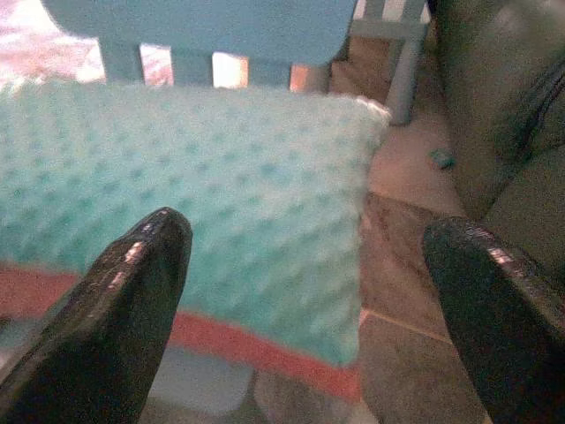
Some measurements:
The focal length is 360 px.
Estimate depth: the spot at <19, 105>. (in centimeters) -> Roughly 32.1 centimeters from the viewpoint.
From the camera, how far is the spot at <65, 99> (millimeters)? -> Close to 331 millimeters.
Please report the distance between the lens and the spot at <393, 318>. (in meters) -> It's 0.702 meters away.
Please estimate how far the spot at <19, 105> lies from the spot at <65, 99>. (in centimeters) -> Approximately 3.7 centimeters.
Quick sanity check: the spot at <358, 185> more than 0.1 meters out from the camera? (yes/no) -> yes
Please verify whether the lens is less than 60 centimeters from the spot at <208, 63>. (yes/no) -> yes
